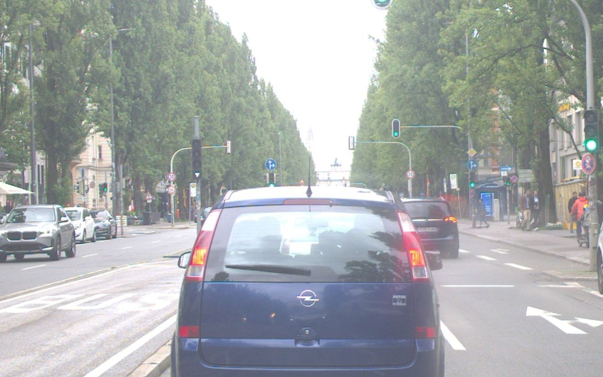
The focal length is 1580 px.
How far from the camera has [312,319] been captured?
8.94 meters

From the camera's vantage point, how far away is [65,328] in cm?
1750

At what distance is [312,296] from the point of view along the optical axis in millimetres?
8963

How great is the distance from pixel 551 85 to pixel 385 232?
5213 cm

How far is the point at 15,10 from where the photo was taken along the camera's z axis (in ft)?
240

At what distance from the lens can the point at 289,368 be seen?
29.3 ft

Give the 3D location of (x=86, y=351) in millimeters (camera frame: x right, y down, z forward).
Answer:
(-2035, 1532, 15038)

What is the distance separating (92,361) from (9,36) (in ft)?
210

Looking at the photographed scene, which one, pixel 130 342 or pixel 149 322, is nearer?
pixel 130 342

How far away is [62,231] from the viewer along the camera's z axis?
46114mm

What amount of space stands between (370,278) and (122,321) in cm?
980

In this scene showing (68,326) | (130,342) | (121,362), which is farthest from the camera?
(68,326)

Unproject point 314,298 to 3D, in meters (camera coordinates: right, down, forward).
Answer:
(0.08, 0.62, 8.98)

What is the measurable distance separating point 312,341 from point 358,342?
0.26 meters

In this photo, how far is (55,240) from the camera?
4619 cm

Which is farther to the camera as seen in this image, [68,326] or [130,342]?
[68,326]

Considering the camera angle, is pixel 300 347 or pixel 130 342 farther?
pixel 130 342

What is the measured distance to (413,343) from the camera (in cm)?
899

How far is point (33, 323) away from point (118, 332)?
1.57 metres

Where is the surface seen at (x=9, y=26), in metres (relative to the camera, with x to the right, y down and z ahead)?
(-13.89, -7.69, 76.13)

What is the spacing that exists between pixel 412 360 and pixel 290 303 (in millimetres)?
770

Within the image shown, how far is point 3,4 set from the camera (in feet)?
226

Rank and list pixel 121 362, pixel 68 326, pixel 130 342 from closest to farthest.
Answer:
pixel 121 362 < pixel 130 342 < pixel 68 326
